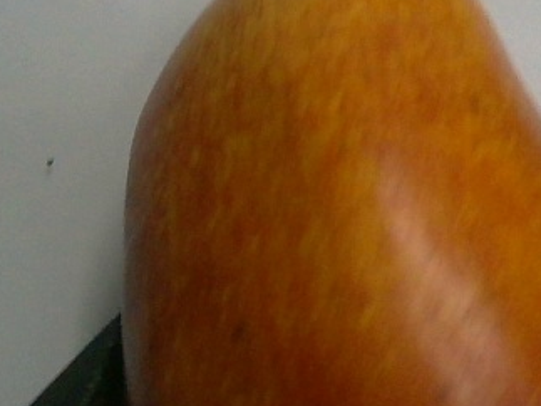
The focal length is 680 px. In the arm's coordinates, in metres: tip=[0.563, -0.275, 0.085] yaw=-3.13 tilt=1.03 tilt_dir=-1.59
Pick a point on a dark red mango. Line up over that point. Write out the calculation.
Dark red mango: pixel (401, 292)
Where the gripper would land: (359, 340)
Error right in the image ≈ -0.002 m
Error up in the image ≈ -0.007 m (measured parallel to the ground, though from here the point appears above the landing spot)
Image right, in the arm's axes = (cos(yaw), sin(yaw)) = (cos(-3.13), sin(-3.13)) = (-1.000, -0.012)
Image up, in the arm's axes = (-sin(yaw), cos(yaw)) = (0.012, -1.000)
Move = error right * image right + error up * image up = -0.002 * (-1.000, -0.012) + (-0.007) * (0.012, -1.000) = (0.002, 0.007) m
Goal = tip + move = (0.563, -0.275) + (0.002, 0.007) = (0.565, -0.268) m
Distance to move = sqrt(0.002^2 + 0.007^2) = 0.007 m
Lined up already (within 0.02 m)? 0.007 < 0.02, so yes
